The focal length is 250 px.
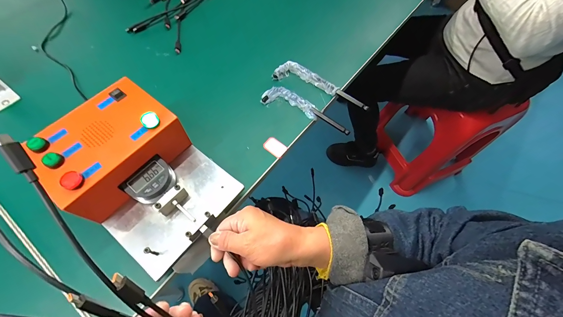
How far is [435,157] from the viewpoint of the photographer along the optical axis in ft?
3.318

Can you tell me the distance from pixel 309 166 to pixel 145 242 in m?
1.005

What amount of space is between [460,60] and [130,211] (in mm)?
874

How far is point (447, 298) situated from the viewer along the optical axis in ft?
0.587

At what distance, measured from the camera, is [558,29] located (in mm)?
434

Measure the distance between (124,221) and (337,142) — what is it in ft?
3.229

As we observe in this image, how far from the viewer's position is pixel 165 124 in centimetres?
30.3

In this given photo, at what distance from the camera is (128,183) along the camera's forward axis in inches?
11.78

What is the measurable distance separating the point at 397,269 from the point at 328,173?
1.021 meters

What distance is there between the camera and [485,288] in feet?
0.550

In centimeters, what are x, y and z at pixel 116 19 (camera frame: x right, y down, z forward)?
(-34.3, -28.9, 51.4)

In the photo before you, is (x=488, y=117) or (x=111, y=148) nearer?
(x=111, y=148)

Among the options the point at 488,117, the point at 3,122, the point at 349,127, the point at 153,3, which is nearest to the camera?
the point at 3,122

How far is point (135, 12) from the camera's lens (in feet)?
1.727

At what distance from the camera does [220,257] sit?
11.32 inches

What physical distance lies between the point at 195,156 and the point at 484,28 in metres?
0.782

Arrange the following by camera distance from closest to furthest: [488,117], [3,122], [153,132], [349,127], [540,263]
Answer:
[540,263] → [153,132] → [3,122] → [488,117] → [349,127]

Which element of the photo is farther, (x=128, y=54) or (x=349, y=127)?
(x=349, y=127)

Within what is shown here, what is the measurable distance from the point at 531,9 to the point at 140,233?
75.7 centimetres

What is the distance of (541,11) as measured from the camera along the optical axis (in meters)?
0.443

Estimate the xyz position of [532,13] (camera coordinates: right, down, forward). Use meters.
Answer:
(0.468, -0.271, 0.459)

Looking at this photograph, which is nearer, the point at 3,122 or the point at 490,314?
the point at 490,314

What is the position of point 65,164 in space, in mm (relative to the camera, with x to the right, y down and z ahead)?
(-238, 7, 272)
